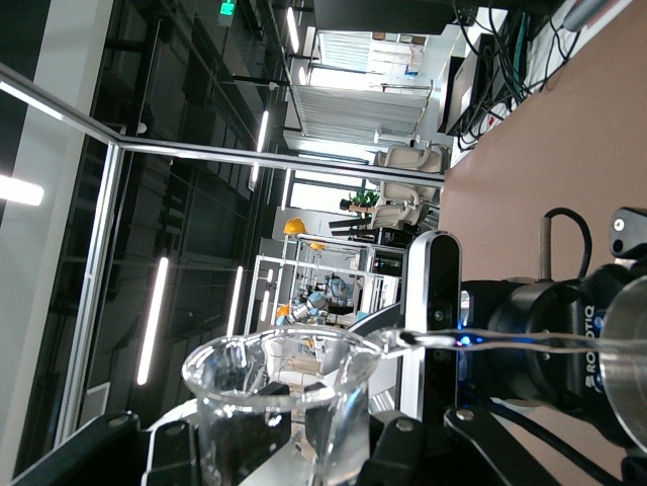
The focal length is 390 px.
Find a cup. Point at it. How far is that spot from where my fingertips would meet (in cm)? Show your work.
Where the fingertips would meet: pixel (300, 387), depth: about 16.4 cm
Cup: pixel (268, 440), depth: about 9.4 cm
Forward = object depth - fingertip depth = 9.4 - 16.4 = -7.0 cm
Right of the fingertips: about -0.3 cm
Down from the fingertips: about -1.2 cm
Straight-line distance = sqrt(forward^2 + right^2 + down^2) = sqrt((-7.0)^2 + (-0.3)^2 + (-1.2)^2) = 7.1 cm
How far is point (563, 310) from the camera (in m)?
0.174
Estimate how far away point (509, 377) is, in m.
0.191
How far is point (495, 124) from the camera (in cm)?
91.0
